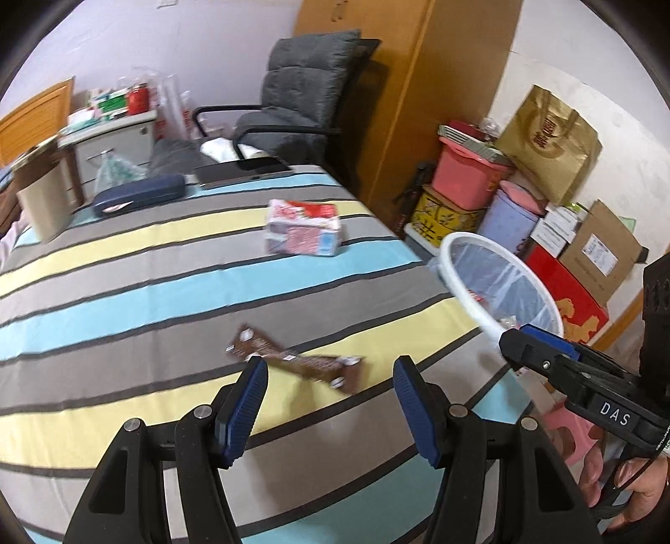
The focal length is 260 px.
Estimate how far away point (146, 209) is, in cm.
26.1
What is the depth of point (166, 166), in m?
0.453
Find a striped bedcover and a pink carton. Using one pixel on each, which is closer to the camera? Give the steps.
Striped bedcover: pixel (119, 316), depth: about 15.8 cm
Pink carton: pixel (298, 227), depth: about 23.3 cm
Depths: 15.8 < 23.3
Closer: striped bedcover
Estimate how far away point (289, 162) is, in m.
0.552
